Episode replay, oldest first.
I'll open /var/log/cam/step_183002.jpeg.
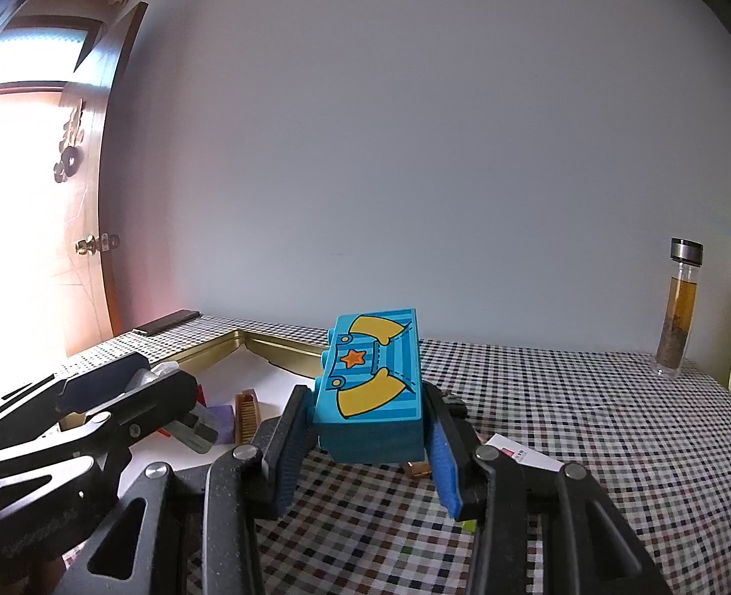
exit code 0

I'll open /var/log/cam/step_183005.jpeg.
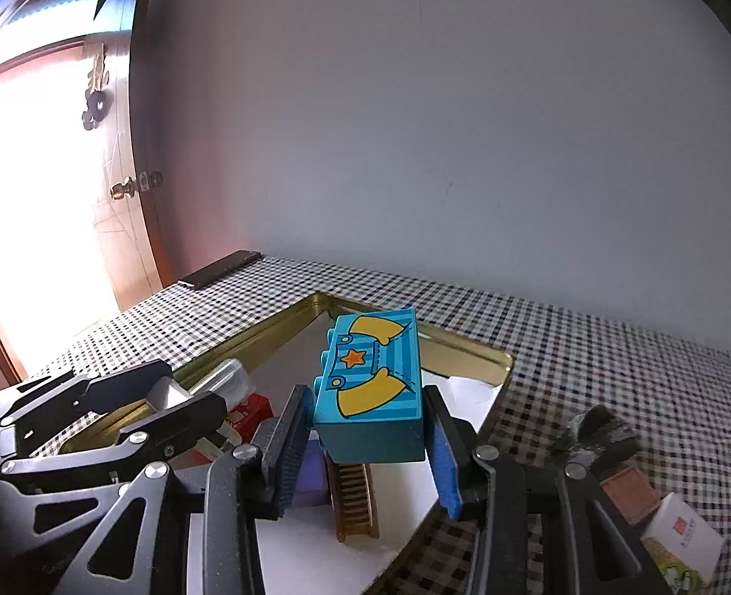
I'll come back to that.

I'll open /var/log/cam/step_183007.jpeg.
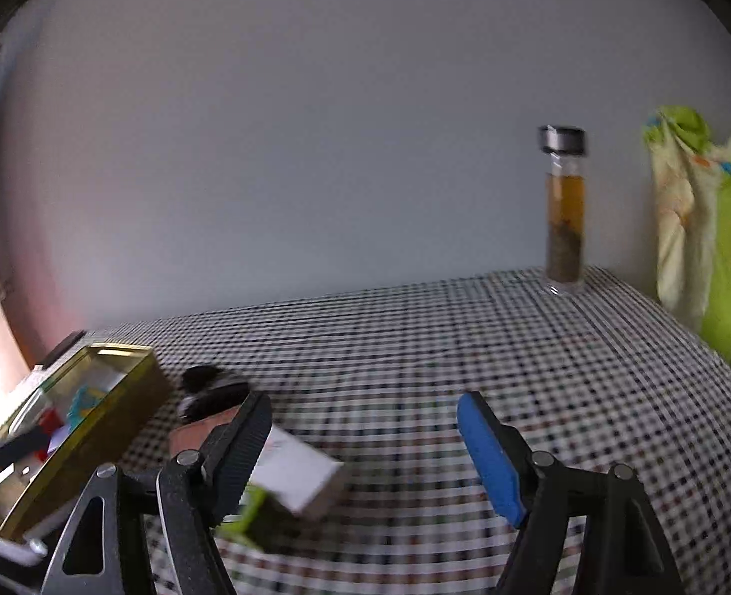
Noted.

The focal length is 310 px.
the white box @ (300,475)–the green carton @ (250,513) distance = 3.7 cm.
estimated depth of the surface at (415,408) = 21.7 cm.
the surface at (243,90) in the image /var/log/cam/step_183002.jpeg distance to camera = 52.3 cm.
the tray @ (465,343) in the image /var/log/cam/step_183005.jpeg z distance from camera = 21.0 cm.
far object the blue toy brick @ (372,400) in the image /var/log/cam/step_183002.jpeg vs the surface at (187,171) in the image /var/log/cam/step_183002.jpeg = The surface at (187,171) in the image /var/log/cam/step_183002.jpeg.
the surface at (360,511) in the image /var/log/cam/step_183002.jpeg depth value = 17.3 cm.
